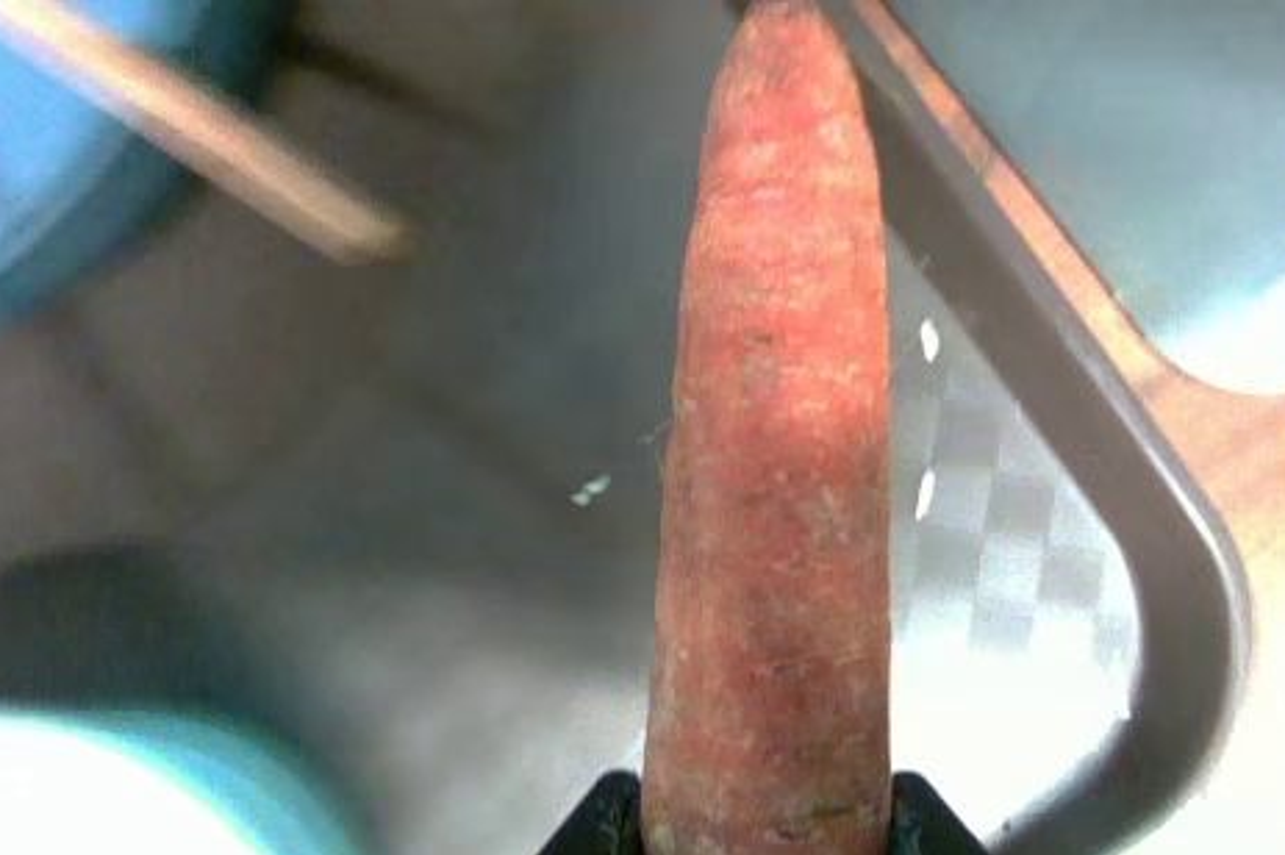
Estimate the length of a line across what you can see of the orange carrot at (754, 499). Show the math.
Actual span: about 2.2 cm
Opposite edges: (664, 499), (886, 499)
Span in the image = 886 - 664 = 222 px
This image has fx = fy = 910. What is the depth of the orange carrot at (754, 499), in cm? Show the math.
Depth = focal length * actual span / span in the image = 910 * 2.2 / 222 = 9.0 cm
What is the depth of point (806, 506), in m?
0.09
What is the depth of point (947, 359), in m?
0.18
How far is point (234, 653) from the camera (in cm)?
18.1
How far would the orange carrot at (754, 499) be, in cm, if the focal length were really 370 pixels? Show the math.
Depth = focal length * actual span / span in the image = 370 * 2.2 / 222 = 3.7 cm
